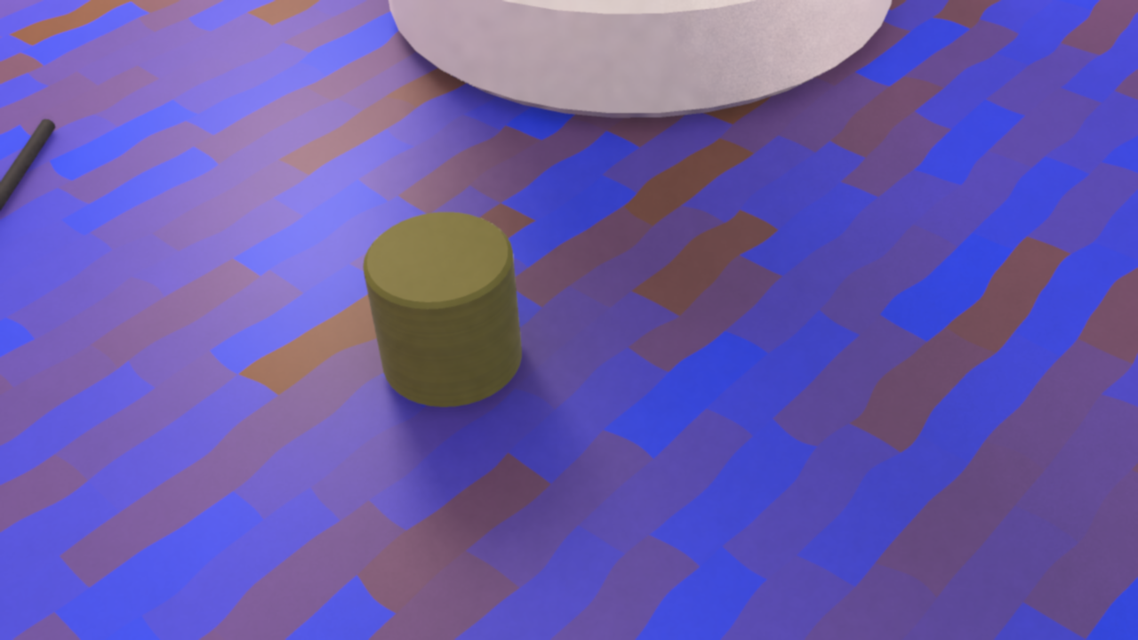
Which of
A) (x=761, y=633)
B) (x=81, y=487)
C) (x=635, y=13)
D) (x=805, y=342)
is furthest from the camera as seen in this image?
(x=635, y=13)

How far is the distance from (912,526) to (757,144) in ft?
0.383

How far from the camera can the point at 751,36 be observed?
29.6 centimetres

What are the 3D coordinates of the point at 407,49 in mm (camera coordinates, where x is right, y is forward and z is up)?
(-44, 340, 74)

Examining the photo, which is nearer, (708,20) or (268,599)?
(268,599)

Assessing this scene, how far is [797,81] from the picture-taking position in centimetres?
31.1

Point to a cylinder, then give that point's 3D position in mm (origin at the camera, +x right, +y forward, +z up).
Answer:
[444,308], at (-22, 222, 2)

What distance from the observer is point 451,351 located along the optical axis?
0.229 meters

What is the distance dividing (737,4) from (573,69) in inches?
1.63

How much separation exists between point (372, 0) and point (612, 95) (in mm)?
97

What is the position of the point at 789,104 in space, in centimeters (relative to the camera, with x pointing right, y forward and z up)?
(5.5, 31.3, 5.4)

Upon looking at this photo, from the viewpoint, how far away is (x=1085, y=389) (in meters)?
0.237

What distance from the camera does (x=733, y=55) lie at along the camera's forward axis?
0.978 ft

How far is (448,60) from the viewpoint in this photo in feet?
1.048

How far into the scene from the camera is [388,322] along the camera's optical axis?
22.9 centimetres

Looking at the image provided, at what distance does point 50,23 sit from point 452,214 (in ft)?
0.607

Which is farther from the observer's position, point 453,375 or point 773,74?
point 773,74

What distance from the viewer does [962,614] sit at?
20.2 centimetres
